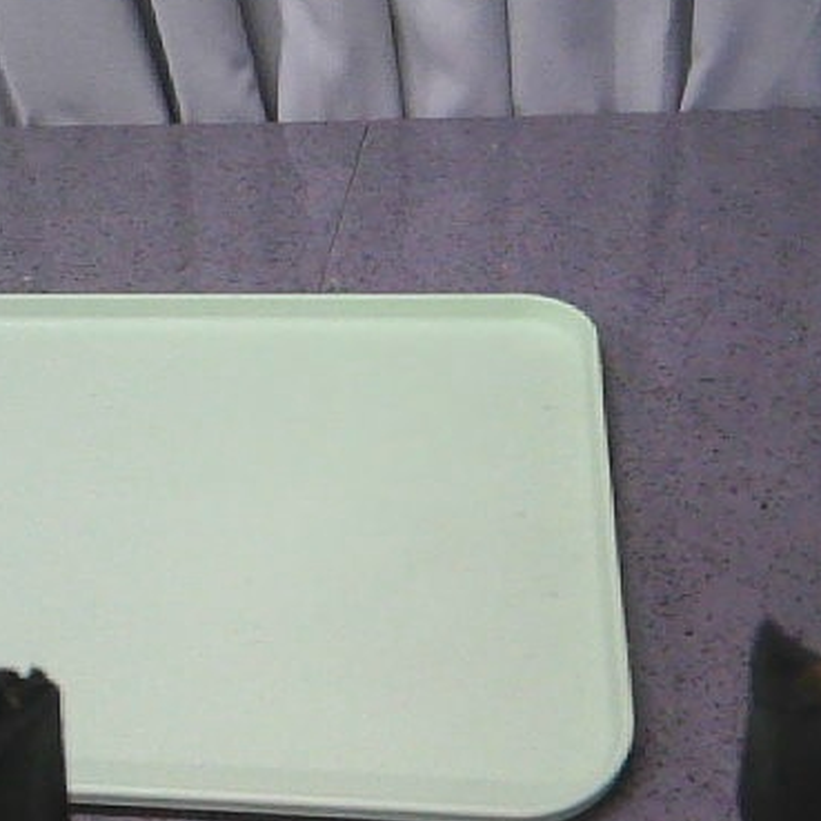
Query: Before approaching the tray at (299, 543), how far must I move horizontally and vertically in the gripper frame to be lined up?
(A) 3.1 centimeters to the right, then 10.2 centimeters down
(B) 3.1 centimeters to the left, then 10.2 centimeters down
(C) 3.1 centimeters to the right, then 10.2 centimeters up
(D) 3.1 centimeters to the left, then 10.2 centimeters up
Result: (B)
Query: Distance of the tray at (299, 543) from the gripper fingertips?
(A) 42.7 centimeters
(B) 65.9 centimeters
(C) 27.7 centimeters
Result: (C)
